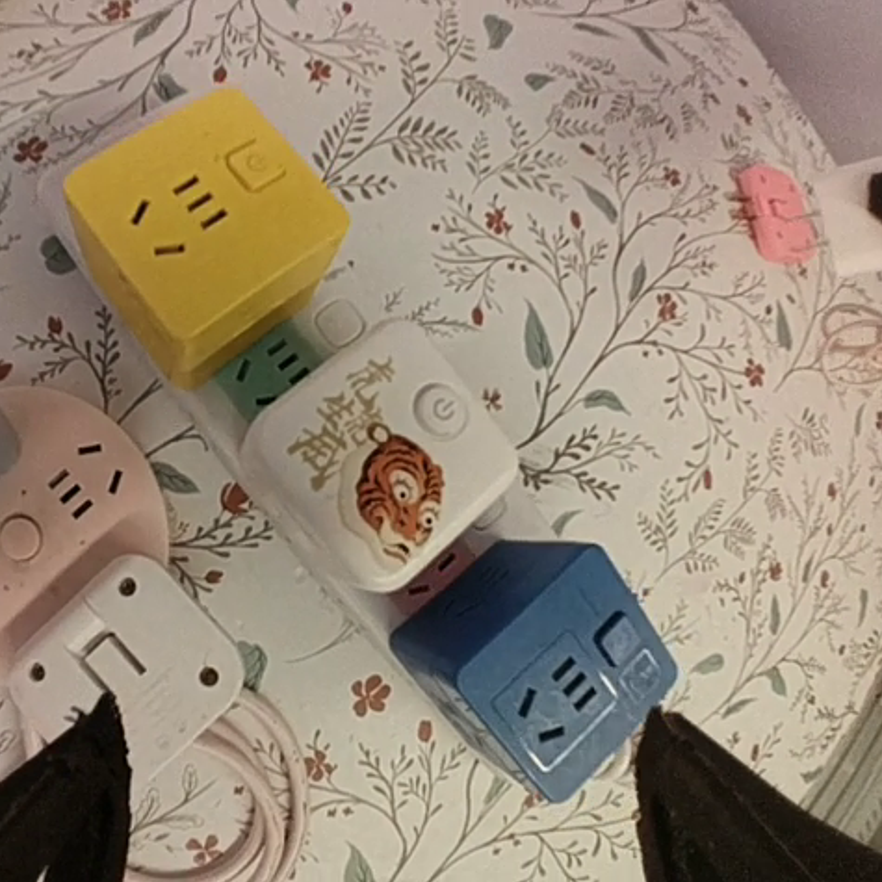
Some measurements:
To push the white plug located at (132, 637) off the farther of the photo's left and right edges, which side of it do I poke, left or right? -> left
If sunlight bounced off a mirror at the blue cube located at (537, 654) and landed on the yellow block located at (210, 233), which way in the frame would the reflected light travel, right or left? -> left
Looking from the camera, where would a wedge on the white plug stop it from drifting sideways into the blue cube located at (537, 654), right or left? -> right
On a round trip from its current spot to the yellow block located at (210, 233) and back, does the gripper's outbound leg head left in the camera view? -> yes
